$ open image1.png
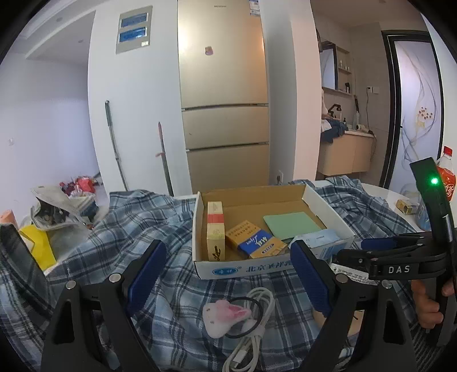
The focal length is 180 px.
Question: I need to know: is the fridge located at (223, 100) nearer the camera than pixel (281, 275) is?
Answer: nope

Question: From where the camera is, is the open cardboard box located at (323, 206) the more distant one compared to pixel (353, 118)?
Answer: nope

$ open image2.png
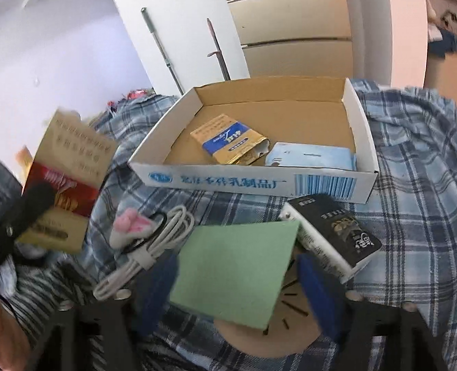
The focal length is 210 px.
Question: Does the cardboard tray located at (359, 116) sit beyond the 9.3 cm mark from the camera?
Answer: yep

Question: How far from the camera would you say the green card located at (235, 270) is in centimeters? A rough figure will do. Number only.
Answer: 12

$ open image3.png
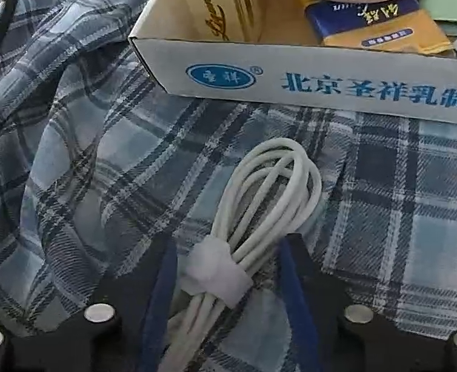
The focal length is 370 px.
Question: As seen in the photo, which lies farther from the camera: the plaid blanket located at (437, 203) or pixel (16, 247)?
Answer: pixel (16, 247)

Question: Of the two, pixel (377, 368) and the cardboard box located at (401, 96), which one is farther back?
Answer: cardboard box located at (401, 96)

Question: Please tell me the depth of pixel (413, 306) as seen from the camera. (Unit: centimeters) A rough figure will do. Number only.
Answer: 11

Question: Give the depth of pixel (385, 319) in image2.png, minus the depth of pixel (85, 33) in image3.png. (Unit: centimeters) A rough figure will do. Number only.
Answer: -15

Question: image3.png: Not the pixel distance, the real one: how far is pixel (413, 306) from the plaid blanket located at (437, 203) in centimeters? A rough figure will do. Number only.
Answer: 4

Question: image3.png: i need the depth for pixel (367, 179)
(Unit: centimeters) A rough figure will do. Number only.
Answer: 14

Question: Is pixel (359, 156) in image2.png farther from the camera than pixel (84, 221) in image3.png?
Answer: yep

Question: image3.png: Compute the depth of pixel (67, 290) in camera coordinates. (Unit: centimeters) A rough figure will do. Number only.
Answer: 13

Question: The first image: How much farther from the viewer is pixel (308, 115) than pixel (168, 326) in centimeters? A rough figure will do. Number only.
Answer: 98

